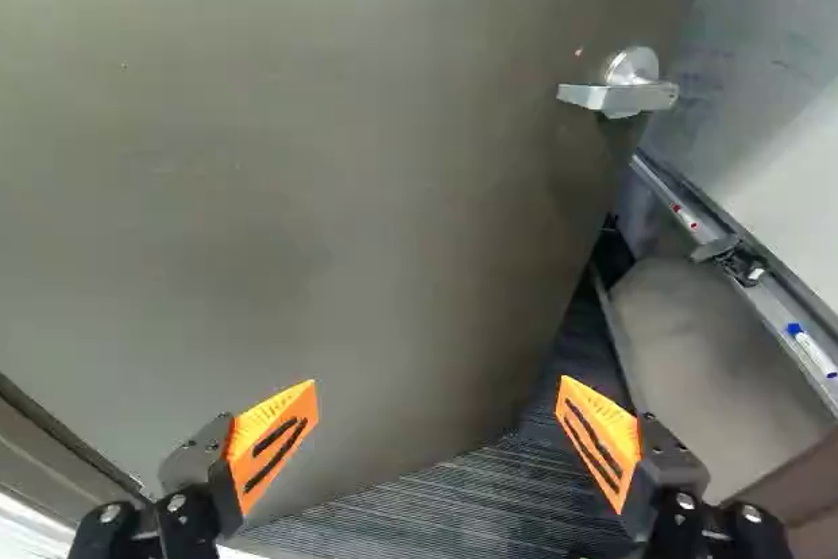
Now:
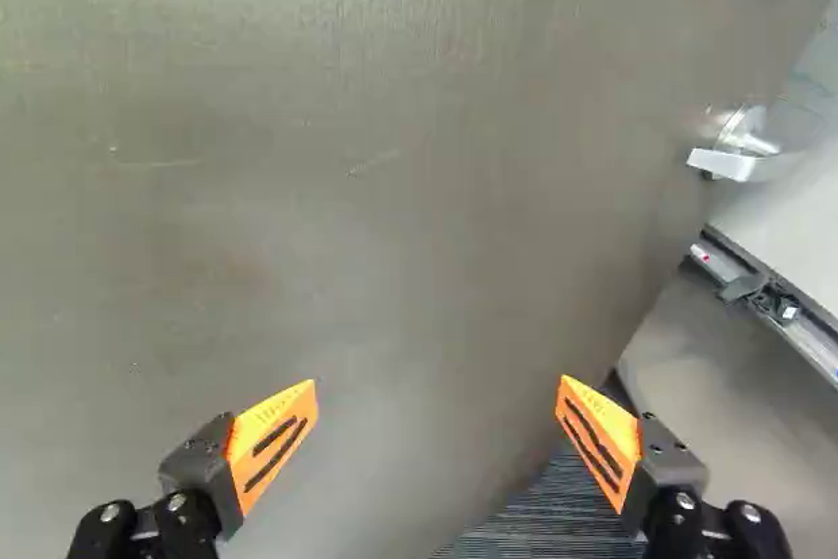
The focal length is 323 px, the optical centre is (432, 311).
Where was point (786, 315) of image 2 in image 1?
[751, 276]
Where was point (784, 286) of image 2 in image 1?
[755, 247]
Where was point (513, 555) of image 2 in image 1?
[478, 486]
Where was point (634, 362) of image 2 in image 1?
[636, 340]
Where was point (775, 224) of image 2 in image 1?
[759, 188]
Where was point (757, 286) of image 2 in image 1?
[727, 247]
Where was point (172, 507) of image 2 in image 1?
on the gripper
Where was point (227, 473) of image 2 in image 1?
on the gripper
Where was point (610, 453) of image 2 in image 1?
on the gripper
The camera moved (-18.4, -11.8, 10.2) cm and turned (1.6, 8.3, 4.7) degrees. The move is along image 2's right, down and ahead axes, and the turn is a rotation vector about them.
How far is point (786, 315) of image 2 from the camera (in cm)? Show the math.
In image 1: (751, 276)
Lens distortion: too large to triangulate
Estimated depth: about 67.9 cm
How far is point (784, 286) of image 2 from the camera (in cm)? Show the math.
In image 1: (755, 247)
Lens distortion: too large to triangulate
Estimated depth: about 70.7 cm
